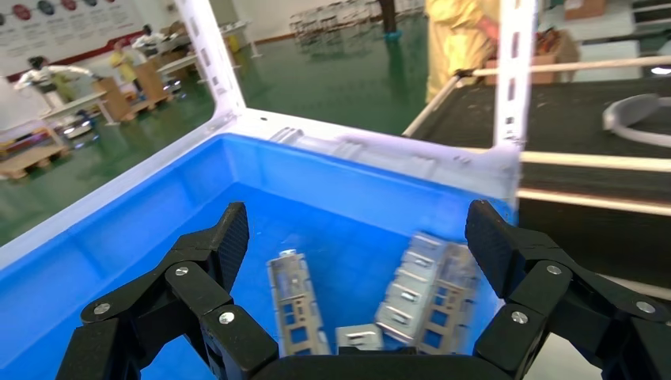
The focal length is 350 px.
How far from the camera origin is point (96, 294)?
0.338 meters

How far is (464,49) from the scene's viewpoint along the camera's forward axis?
1.476 m

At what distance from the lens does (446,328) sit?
28.9cm

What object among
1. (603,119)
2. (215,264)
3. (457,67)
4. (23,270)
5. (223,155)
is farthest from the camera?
(457,67)

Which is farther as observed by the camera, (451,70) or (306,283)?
(451,70)

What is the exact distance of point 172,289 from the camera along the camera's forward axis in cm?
10.0

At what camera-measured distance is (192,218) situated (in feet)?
1.377

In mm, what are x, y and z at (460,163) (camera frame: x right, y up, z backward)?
(170, 42, -471)

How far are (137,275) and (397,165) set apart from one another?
0.345 metres

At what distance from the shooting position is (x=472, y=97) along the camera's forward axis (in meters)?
1.337

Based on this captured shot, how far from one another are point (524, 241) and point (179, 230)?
379mm

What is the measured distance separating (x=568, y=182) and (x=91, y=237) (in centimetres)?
95.2

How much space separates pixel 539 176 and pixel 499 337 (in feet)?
3.046

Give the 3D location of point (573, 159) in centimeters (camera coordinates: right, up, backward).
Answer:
(55.9, 8.2, -80.6)

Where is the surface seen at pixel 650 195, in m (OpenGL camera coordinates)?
(0.693, -0.002, -0.754)

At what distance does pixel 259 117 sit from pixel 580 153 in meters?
0.800

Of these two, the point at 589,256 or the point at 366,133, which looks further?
the point at 589,256

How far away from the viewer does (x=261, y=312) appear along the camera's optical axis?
12.38 inches

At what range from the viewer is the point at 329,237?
0.381 meters

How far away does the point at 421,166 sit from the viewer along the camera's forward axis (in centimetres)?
48.0

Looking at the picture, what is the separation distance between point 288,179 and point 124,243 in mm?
187

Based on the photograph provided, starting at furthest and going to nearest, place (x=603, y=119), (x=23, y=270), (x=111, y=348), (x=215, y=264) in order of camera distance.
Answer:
1. (x=603, y=119)
2. (x=23, y=270)
3. (x=215, y=264)
4. (x=111, y=348)

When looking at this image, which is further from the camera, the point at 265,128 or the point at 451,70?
the point at 451,70
